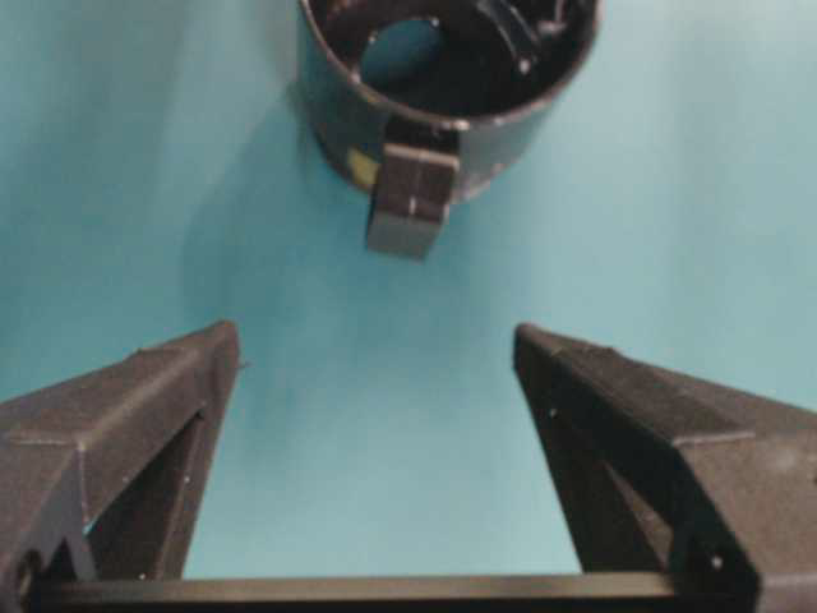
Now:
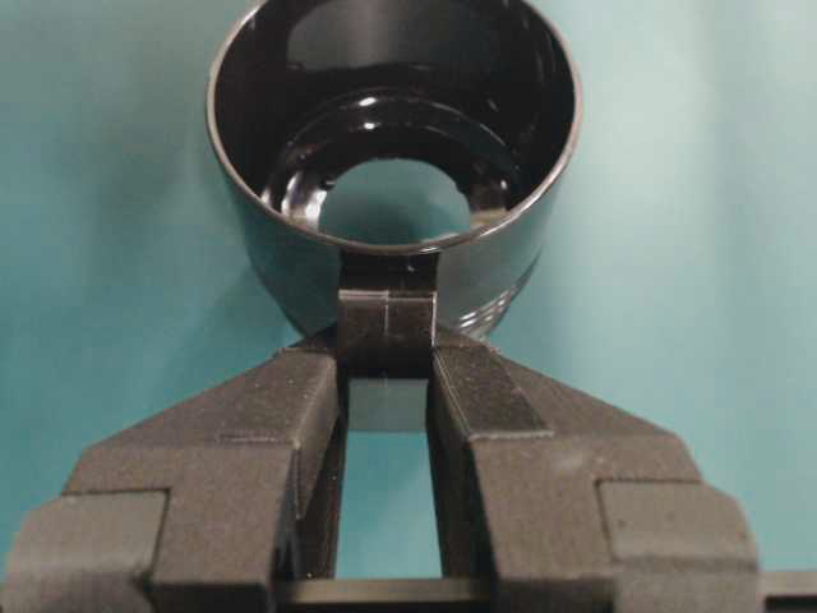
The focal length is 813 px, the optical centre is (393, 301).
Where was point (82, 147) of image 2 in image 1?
out of view
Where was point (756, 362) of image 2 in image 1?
out of view
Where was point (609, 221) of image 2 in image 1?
out of view
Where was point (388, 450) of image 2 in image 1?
out of view
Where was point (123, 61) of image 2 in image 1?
out of view
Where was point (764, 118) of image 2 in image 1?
out of view
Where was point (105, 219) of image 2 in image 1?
out of view
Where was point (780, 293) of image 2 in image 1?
out of view
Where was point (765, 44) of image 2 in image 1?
out of view
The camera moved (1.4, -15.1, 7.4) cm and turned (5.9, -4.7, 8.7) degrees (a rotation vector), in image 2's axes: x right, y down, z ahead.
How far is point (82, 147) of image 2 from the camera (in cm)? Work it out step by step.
Same point in image 1: out of view, so can't triangulate
Depth ~ 23.7 cm
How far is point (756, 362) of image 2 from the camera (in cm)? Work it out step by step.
Same point in image 1: out of view, so can't triangulate
Depth ~ 21.2 cm
